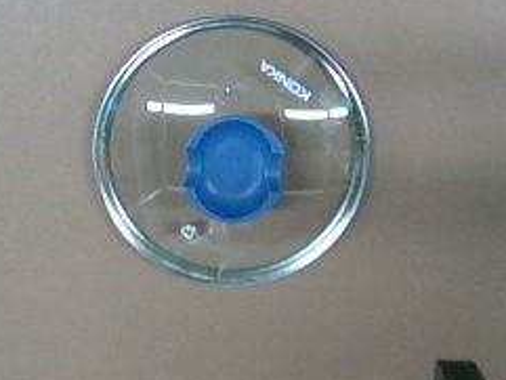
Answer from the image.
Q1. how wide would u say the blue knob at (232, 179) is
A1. roughly 5.3 cm

